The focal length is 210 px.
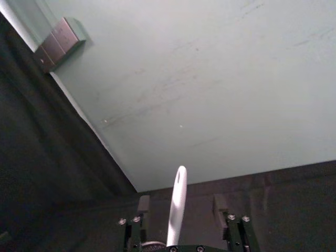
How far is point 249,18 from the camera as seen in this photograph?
541 mm

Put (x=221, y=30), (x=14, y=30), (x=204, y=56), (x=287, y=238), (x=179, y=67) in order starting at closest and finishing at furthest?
(x=287, y=238)
(x=221, y=30)
(x=204, y=56)
(x=179, y=67)
(x=14, y=30)

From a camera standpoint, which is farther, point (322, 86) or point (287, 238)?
point (322, 86)

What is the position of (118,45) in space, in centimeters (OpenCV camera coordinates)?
(-17.1, -28.4, 72.1)

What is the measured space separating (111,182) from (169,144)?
1.187 feet

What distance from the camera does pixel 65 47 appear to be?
0.76m

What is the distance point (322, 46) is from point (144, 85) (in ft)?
1.75

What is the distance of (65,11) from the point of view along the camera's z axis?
29.02 inches

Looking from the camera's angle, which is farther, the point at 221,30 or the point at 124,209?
the point at 221,30

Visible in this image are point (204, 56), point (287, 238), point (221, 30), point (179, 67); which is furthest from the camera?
point (179, 67)

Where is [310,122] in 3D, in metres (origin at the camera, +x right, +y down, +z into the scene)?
(0.419, -0.013, 0.602)

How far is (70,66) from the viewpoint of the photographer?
2.775ft

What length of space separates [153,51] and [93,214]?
0.53 m

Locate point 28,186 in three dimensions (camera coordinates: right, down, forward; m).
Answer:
(-0.561, 0.244, 0.823)

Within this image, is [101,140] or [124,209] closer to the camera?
[124,209]

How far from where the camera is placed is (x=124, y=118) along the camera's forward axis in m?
0.87

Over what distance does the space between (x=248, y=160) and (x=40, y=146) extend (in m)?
0.83

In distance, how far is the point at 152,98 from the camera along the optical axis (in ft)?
2.52

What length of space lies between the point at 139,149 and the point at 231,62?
0.53 metres

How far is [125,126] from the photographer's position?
0.88m

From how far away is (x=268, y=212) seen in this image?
0.31 m

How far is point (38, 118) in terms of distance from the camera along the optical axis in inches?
33.82

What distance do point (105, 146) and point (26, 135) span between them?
0.33m
